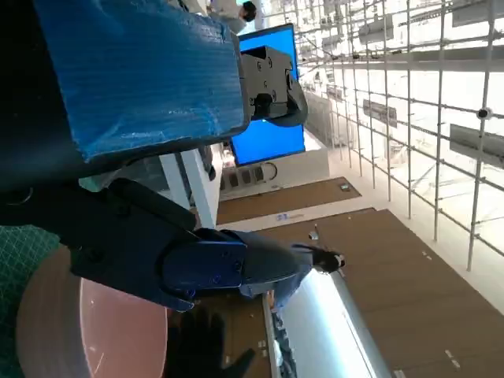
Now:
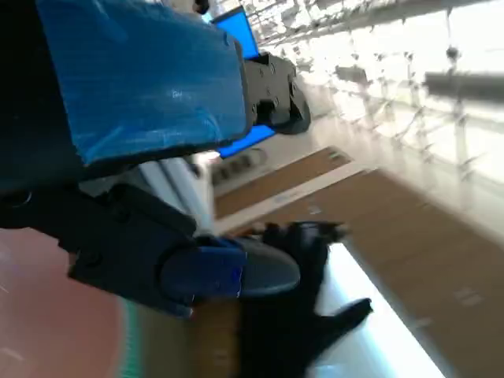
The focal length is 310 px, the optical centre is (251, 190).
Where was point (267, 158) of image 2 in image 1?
[278, 175]
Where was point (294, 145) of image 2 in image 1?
[307, 168]
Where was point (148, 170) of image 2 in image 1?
[164, 160]
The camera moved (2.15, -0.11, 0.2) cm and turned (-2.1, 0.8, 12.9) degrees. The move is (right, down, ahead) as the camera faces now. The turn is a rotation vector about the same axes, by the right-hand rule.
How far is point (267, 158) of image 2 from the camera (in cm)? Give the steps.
Same point in image 1: (278, 175)
Lens distortion: small
With the camera's turn undone = (278, 175) rotated by (2.1, -0.8, -12.9) degrees = (268, 159)
Disparity in x = 268 - 267 = 1 px, too small to triangulate
Estimated depth ~ 491.4 cm
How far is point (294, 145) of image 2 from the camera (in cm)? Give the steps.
Same point in image 1: (307, 168)
Lens distortion: small
With the camera's turn undone = (307, 168) rotated by (2.1, -0.8, -12.9) degrees = (295, 145)
Disparity in x = 295 - 294 = 1 px, too small to triangulate
Estimated depth ~ 489.4 cm
